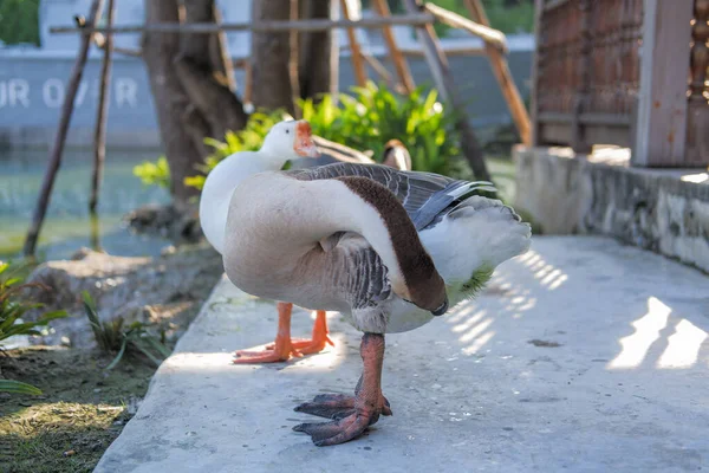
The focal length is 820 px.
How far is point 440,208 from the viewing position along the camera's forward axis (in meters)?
2.44

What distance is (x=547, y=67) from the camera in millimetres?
8906

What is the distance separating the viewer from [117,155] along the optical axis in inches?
863

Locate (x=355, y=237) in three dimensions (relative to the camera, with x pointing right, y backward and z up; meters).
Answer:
(0.00, -2.39, 0.00)

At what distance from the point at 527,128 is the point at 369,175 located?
26.1 ft

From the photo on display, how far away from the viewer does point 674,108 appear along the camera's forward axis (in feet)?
17.1

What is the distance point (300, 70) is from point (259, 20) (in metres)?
1.72

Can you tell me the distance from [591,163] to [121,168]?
1435 centimetres

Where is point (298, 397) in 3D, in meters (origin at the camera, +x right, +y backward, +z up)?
(-0.20, -2.90, -0.57)

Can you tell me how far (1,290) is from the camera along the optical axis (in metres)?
3.62

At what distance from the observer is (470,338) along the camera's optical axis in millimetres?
3594

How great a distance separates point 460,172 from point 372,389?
5169 millimetres

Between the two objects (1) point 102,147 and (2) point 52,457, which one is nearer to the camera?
(2) point 52,457

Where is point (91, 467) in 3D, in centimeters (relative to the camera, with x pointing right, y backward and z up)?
(-80, -251, -71)

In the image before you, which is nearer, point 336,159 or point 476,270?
point 476,270

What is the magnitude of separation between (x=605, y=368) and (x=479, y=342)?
60cm

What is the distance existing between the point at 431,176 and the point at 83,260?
5.18m

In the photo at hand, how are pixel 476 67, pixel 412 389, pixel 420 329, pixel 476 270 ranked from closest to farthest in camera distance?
pixel 476 270 → pixel 412 389 → pixel 420 329 → pixel 476 67

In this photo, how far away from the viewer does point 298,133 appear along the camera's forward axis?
11.6ft

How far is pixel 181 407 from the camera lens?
279cm

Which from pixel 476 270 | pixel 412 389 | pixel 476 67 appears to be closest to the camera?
pixel 476 270

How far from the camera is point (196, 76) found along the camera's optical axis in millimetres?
9836

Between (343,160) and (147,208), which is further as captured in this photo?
(147,208)
